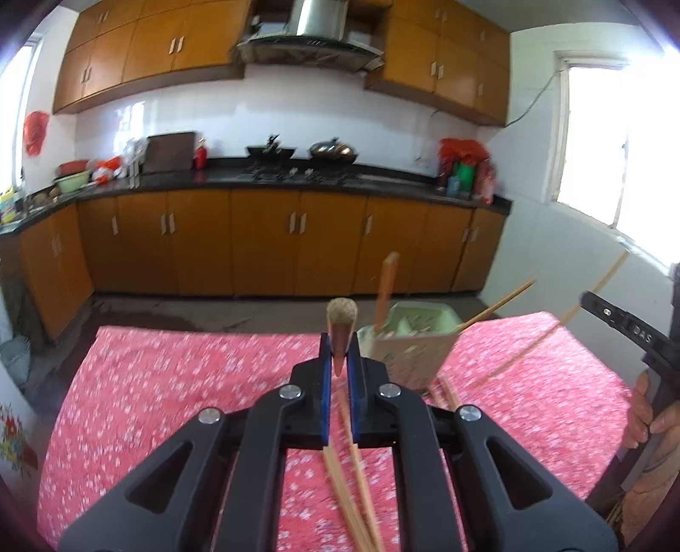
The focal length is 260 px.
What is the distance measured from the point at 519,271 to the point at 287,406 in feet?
6.65

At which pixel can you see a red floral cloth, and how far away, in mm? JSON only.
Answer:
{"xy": [169, 390], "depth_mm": 303}

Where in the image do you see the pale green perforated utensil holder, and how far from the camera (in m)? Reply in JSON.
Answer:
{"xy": [410, 347], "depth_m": 0.303}

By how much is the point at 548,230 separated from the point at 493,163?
0.78 metres

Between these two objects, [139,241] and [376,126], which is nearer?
[139,241]

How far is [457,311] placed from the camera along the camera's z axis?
1798 mm

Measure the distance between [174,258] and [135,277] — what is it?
0.35 m

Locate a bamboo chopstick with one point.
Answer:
[341, 322]

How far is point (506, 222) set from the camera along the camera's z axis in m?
1.69

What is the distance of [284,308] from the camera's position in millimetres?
1588

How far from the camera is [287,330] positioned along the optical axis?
1409 mm

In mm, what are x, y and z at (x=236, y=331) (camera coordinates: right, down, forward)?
(-557, 297, 1336)

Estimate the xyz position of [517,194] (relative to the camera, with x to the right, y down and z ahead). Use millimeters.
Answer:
(1343, -618, 1546)

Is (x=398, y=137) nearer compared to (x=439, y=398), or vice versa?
(x=439, y=398)

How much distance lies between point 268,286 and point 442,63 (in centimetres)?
191.9

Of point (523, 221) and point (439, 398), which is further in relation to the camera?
point (523, 221)

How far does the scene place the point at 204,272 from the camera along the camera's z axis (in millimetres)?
1418

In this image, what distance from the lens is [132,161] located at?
132.8cm

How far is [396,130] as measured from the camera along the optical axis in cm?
177.5

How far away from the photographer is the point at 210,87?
1.33 m
